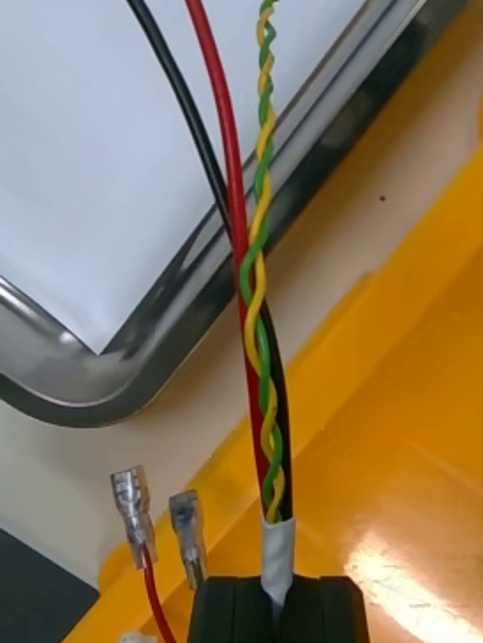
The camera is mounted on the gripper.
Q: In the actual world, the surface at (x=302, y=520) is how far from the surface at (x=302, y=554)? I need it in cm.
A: 1.6cm
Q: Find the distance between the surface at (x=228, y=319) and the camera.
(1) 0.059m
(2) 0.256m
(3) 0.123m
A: (2) 0.256m
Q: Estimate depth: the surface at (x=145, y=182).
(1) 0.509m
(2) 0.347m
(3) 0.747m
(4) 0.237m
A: (4) 0.237m
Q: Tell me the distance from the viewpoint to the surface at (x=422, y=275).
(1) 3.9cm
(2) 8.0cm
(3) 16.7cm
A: (3) 16.7cm
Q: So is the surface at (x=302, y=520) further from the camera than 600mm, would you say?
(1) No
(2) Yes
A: (1) No
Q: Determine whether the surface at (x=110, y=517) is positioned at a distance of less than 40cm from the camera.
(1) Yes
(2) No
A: (1) Yes
